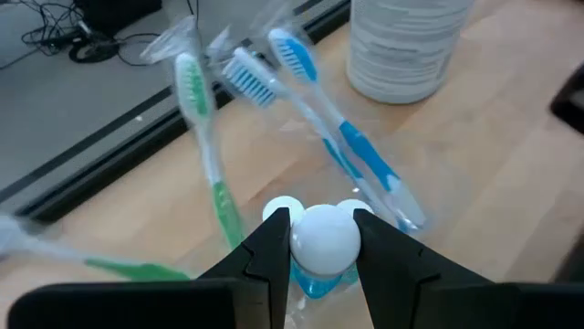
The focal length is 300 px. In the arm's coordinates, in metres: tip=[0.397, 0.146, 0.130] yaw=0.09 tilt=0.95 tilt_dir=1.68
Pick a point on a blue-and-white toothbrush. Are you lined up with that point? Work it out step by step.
Blue-and-white toothbrush: at (290, 50)
Spot straight below the gripper: (321, 219)
Offset right in the picture ≈ -0.010 m
Offset up in the picture ≈ 0.074 m
Picture right, in the arm's axes = (cos(yaw), sin(yaw)) = (cos(0.09), sin(0.09)) = (0.996, 0.090)
Picture up, in the arm's axes = (-sin(yaw), cos(yaw)) = (-0.090, 0.996)
Move = offset right × picture right + offset up × picture up = -0.010 × (0.996, 0.090) + 0.074 × (-0.090, 0.996) = (-0.017, 0.073) m
New position = tip + move = (0.397, 0.146) + (-0.017, 0.073) = (0.380, 0.219) m
Length of the move = √((-0.017)² + 0.073²) = 0.075 m
Lined up (within 0.02 m)? 0.075 ≥ 0.02, so no
